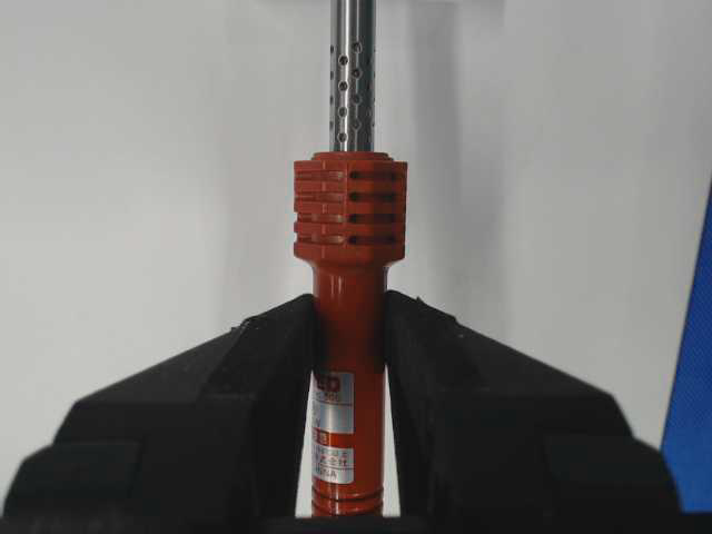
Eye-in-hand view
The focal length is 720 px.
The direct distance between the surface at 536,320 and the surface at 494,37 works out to 0.091 m.
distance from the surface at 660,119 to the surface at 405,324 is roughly 0.138 m
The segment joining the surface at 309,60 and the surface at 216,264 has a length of 0.065 m.
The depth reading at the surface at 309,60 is 0.201 m.
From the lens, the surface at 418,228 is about 0.220 m away.
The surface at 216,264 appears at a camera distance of 0.217 m.
